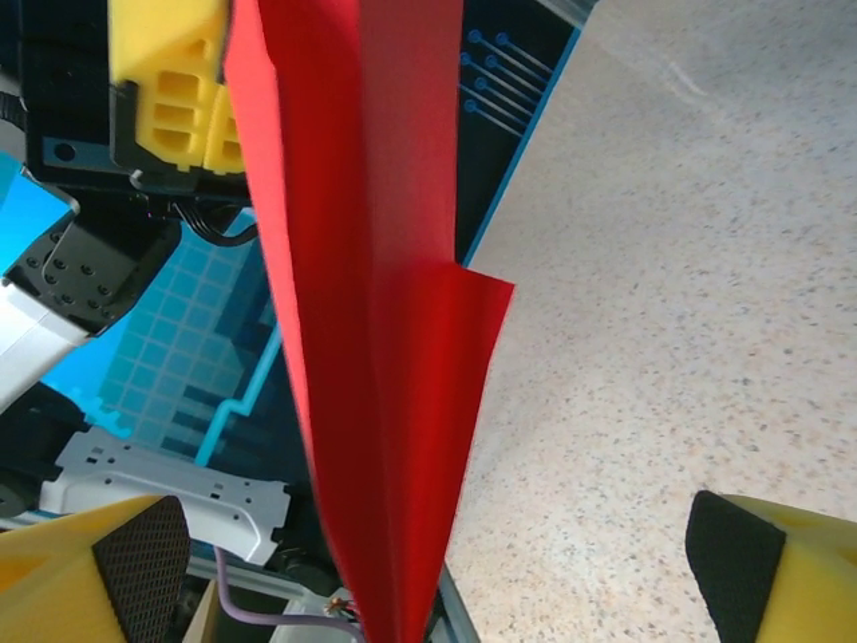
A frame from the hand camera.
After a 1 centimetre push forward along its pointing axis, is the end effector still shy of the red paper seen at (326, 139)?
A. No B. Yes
B
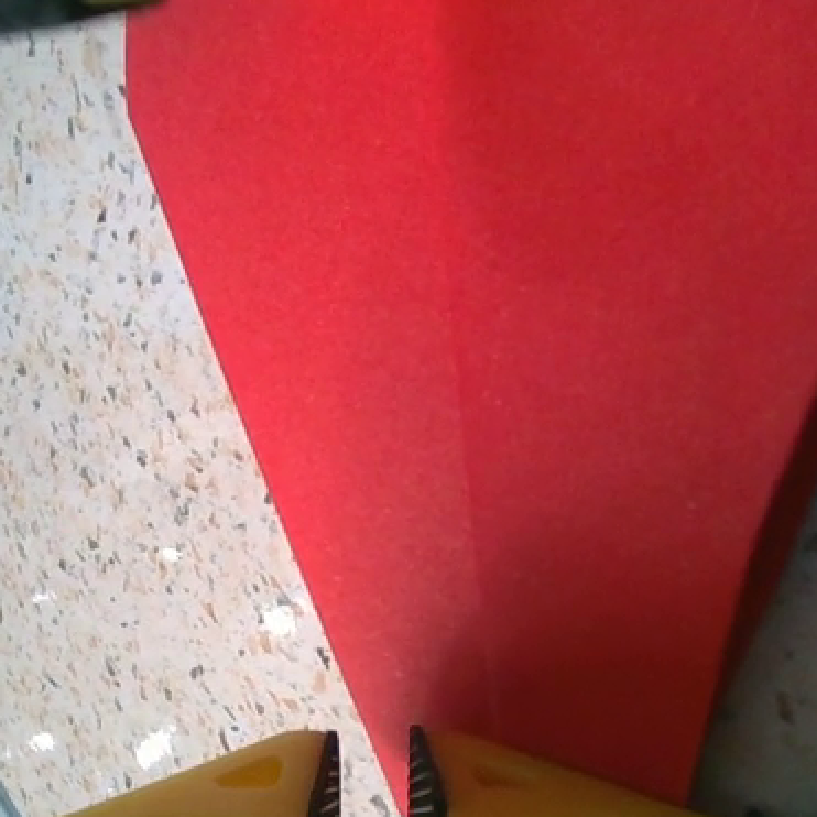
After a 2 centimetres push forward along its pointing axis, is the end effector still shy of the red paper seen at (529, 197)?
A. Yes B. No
B
